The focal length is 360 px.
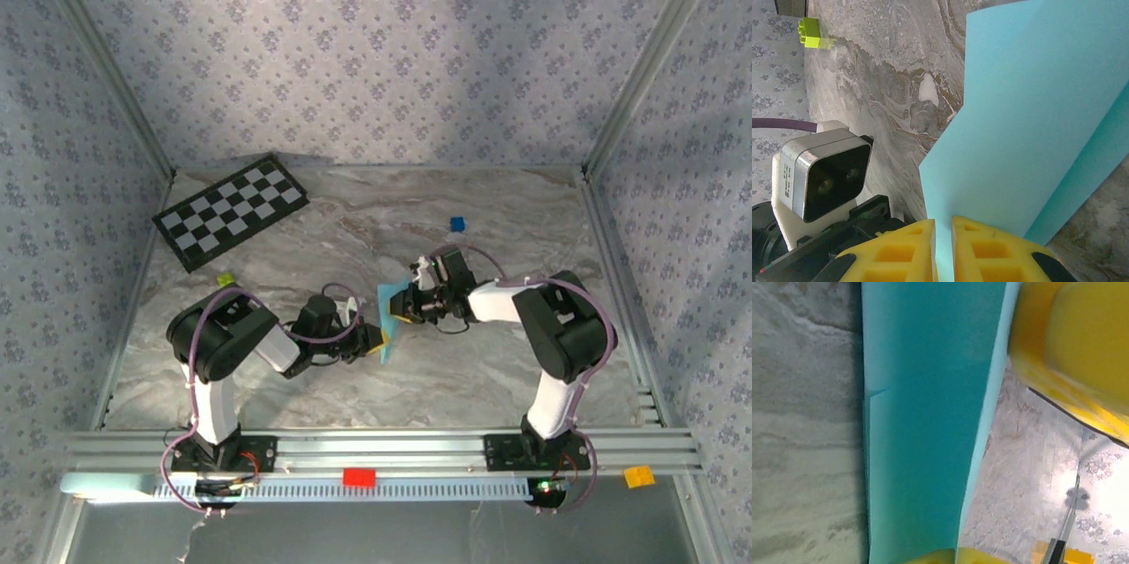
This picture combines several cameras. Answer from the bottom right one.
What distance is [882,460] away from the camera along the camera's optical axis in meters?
0.073

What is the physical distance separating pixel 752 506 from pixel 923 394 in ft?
0.109

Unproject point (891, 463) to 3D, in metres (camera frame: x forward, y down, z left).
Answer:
(0.073, 0.008, 0.010)

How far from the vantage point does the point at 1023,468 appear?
0.217 metres

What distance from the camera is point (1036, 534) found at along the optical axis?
0.972 ft

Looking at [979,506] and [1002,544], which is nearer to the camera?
[979,506]

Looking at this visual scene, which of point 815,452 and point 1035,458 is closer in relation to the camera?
point 815,452

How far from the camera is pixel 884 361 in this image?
0.066 m

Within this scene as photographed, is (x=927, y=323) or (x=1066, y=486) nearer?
(x=927, y=323)

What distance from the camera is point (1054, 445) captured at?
315 millimetres

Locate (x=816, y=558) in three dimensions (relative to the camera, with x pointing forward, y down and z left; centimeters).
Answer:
(6.6, 2.5, 2.3)

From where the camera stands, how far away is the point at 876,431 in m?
0.070

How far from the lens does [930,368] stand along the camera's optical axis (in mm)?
65

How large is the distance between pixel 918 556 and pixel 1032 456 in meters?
0.162

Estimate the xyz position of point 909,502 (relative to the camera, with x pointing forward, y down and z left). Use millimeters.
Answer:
(77, 17, 7)

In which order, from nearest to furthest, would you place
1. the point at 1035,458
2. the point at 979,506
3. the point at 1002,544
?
the point at 979,506, the point at 1002,544, the point at 1035,458

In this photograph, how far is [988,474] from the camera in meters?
0.154

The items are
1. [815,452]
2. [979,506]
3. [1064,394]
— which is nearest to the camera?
[815,452]

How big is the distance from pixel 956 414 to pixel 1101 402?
28 millimetres

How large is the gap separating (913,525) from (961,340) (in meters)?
0.042

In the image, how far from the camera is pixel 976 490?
14.2 cm

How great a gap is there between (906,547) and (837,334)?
0.048m

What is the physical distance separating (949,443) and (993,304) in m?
0.026
